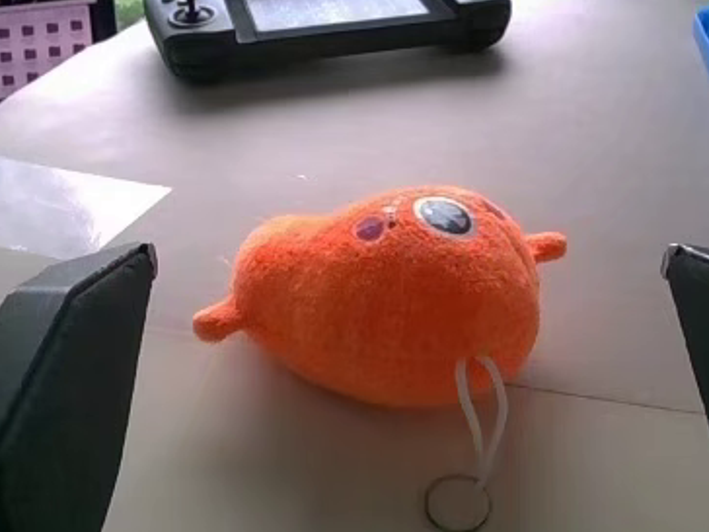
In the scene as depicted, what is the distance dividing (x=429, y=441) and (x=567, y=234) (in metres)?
0.119

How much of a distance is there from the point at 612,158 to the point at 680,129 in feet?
0.158

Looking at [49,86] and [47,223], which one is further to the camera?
[49,86]

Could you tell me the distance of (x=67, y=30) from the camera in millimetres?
770

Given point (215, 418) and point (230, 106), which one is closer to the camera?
point (215, 418)

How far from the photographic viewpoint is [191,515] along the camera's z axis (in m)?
0.198

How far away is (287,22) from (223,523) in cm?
33.5

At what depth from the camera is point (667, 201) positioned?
313 mm

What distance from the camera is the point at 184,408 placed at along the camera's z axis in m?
0.226

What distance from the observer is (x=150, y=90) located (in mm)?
425

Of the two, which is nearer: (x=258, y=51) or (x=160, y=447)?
(x=160, y=447)

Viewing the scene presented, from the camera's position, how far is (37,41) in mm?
768

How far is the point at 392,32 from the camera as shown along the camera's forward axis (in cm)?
44.3

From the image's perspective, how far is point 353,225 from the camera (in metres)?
0.219

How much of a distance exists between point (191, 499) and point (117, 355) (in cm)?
12.4

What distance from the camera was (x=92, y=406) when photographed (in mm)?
80

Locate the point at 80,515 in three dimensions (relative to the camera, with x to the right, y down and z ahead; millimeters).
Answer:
(-27, 25, 76)

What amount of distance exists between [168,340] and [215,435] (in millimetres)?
45

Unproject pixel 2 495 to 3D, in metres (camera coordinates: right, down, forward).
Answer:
(-0.028, 0.019, 0.062)

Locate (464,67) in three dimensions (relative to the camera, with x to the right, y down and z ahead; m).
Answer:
(0.063, -0.114, 0.434)

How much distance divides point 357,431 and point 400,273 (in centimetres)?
4.7

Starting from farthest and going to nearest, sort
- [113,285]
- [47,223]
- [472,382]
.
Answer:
1. [47,223]
2. [472,382]
3. [113,285]

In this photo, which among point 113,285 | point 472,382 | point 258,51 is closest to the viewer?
point 113,285
